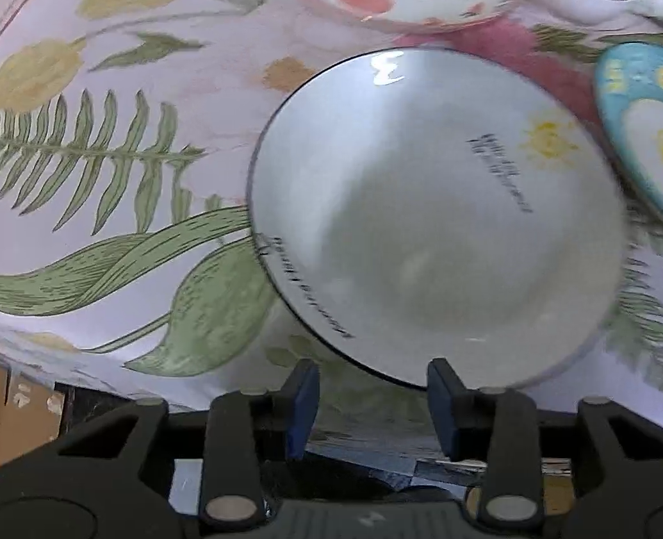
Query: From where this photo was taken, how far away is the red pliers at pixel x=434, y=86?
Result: The camera can't see the red pliers from here.
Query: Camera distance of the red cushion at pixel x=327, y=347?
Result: I'd need a view that shows the red cushion, and this one doesn't.
Query: Work out how far the grey sun plate at pixel x=437, y=228 is from the spot at x=105, y=332.
Result: 18.6 cm
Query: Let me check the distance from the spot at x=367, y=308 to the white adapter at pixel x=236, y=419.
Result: I can't tell, because I don't see any white adapter.
Query: Estimate the distance from the camera to the spot at x=356, y=257.
Result: The spot at x=356, y=257 sits about 23.8 cm away.
